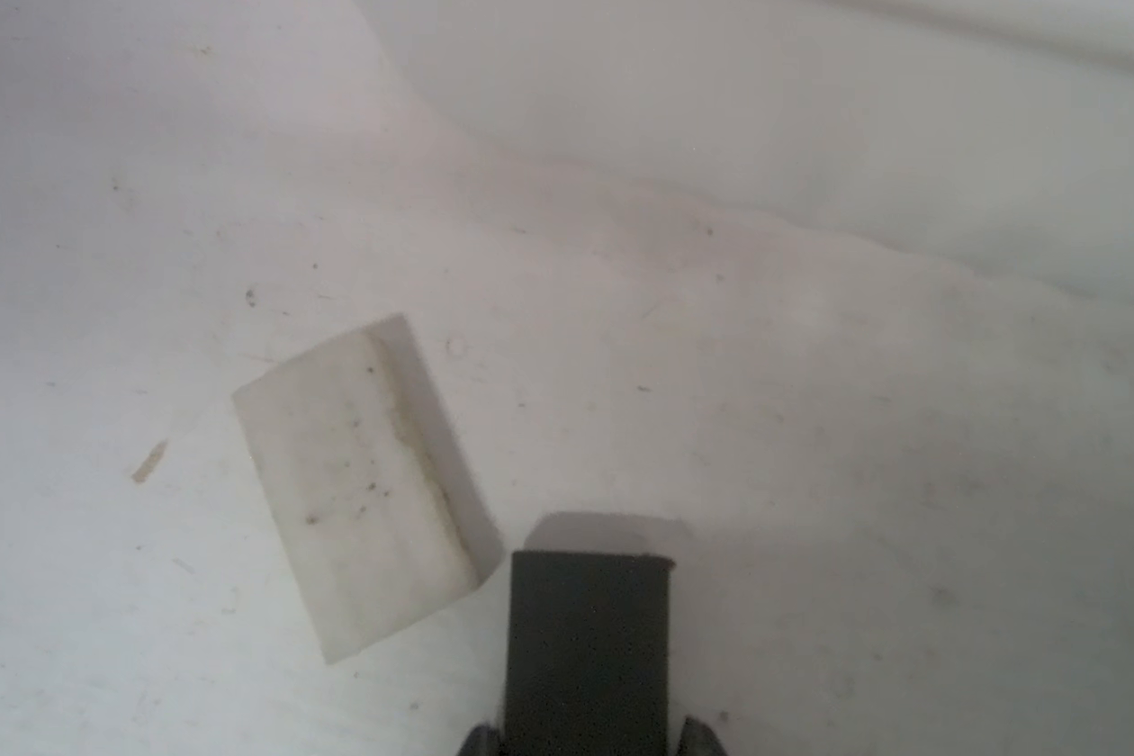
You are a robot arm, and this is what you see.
If you cut out the white eraser at pixel (364, 487) and the black eraser at pixel (586, 625) and pasted them in a row reversing their left-to-right order, which would be leftmost, the white eraser at pixel (364, 487) or the black eraser at pixel (586, 625)?
the black eraser
Which has fewer pixel columns between it and the image's right edge: the black eraser at pixel (586, 625) or the white eraser at pixel (364, 487)?
the black eraser
If someone viewed this photo upside down, would the black eraser at pixel (586, 625) look higher than the white eraser at pixel (364, 487) to them?
yes
